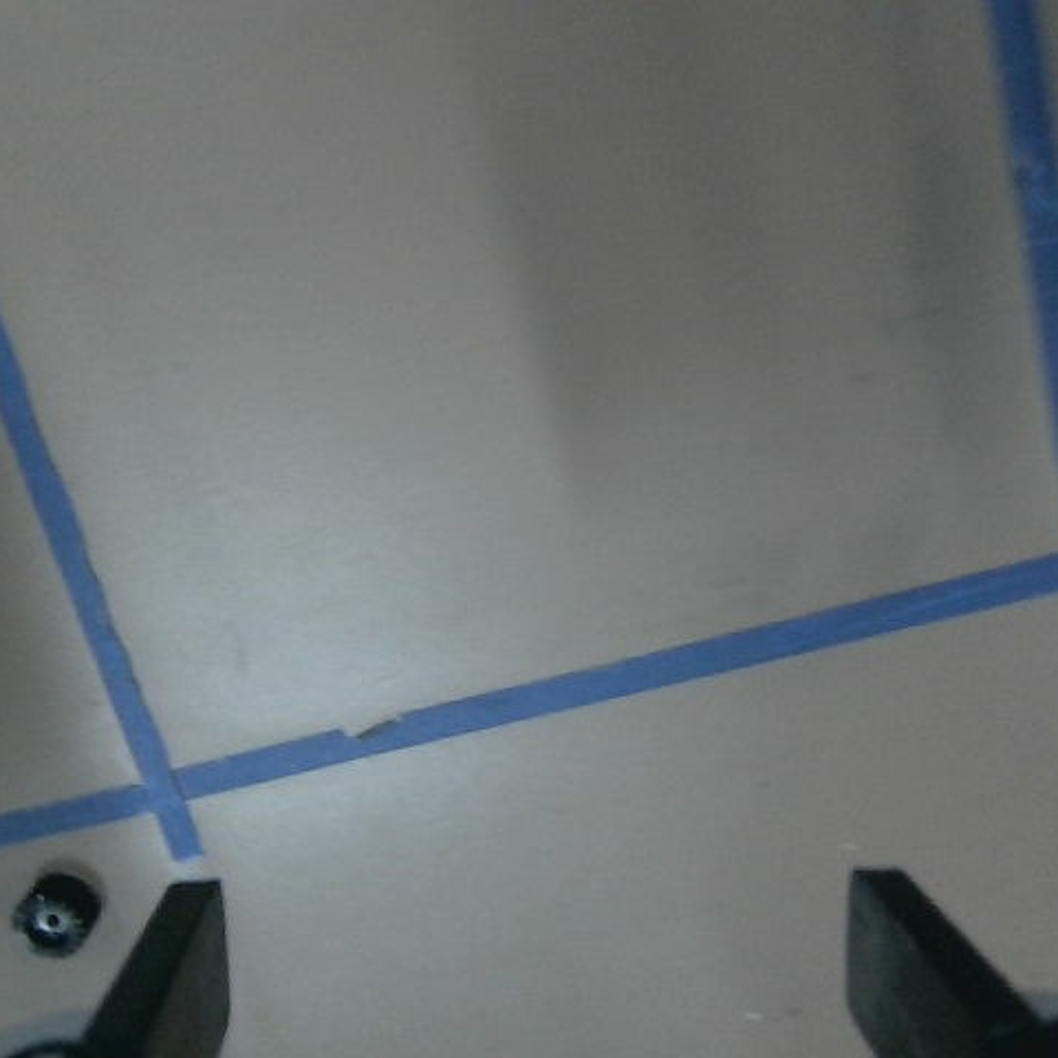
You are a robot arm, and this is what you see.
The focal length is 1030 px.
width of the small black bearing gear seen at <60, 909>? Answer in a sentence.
I'd estimate 0.8 inches.
